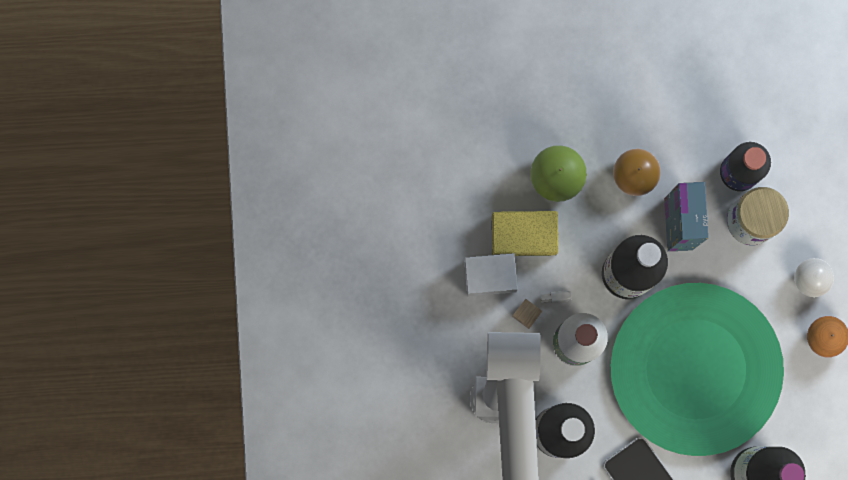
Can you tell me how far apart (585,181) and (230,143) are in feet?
1.73

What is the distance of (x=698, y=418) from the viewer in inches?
118.89

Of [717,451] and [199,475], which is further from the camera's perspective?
[199,475]

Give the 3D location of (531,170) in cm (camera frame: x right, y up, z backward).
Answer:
(15.6, 10.1, -301.3)

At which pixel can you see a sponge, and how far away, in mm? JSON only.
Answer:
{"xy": [525, 233], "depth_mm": 3013}

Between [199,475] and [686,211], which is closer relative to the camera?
[686,211]

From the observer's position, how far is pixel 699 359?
119.23 inches

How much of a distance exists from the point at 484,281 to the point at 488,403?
0.734 ft

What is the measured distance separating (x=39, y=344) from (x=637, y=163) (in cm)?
136.4

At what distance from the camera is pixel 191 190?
387.8 centimetres

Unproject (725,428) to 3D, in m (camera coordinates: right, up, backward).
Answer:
(0.438, -0.274, -3.012)

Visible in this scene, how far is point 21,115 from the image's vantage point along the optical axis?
3893mm

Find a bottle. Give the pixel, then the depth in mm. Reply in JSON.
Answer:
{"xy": [634, 267], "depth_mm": 2813}

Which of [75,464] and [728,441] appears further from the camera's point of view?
[75,464]

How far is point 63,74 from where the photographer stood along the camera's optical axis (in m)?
3.90

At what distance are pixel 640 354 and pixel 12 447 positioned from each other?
1.36m

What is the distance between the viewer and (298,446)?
3.02 m

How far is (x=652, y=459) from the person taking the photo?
301.0 centimetres

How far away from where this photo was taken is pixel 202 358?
384.6cm
